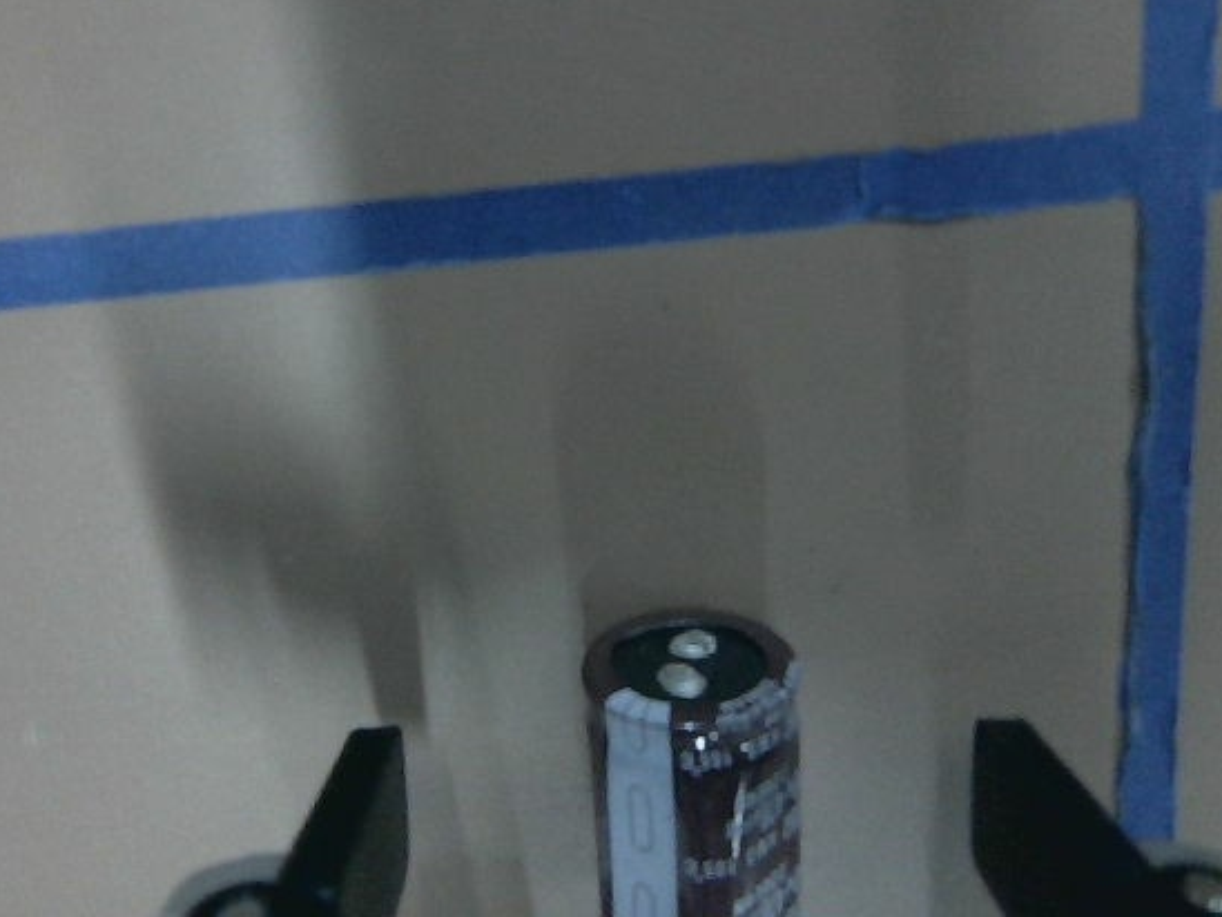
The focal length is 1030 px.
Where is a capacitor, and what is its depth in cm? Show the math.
Position in the image: (692, 688)
Edge pixels: (593, 765), (796, 762)
Size in the image = √((796 − 593)² + (765 − 762)²) = 203 px
Physical size ≈ 2.8 cm
Depth = focal length × physical size ÷ size in the image = 1030 × 2.8 ÷ 203 = 14.2 cm
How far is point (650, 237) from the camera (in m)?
0.146
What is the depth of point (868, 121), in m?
0.142
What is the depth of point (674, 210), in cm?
14.4
